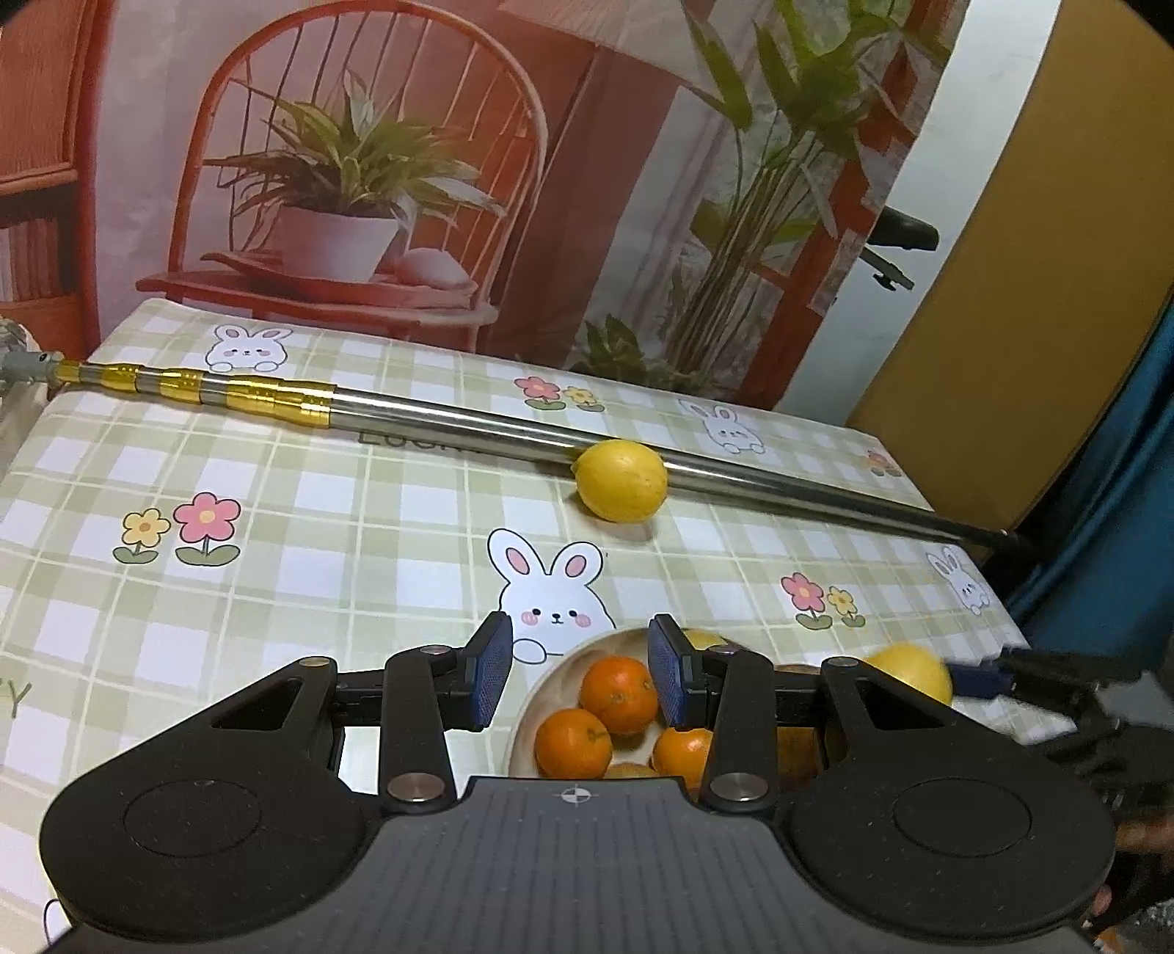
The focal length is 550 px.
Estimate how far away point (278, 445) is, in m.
0.315
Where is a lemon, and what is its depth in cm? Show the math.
Location: (621, 478)
Opposite edges: (576, 481), (667, 481)
Span in the image = 667 - 576 = 91 px
Real span ≈ 5.9 cm
Distance from the camera = focal length * real span / span in the image = 550 * 5.9 / 91 = 35.7 cm
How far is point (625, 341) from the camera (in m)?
0.727
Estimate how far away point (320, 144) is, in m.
0.437
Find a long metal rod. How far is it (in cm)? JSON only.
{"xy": [295, 402], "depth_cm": 32.3}
